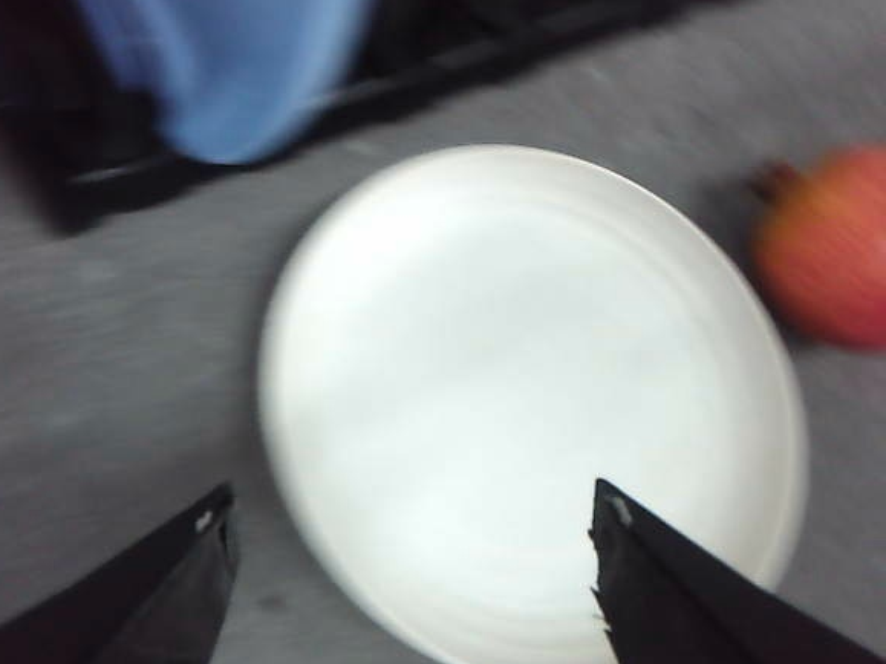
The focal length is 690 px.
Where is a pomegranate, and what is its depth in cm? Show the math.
Location: (819, 239)
Opposite edges: (818, 164), (818, 337)
Size in pixels = 337 - 164 = 173 px
True size ~ 7.1 cm
Distance = focal length * true size / size in pixels = 690 * 7.1 / 173 = 28.3 cm
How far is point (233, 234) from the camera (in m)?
0.289
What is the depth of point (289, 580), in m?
0.252
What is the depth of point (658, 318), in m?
0.306
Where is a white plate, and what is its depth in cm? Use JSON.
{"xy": [504, 329], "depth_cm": 29.3}
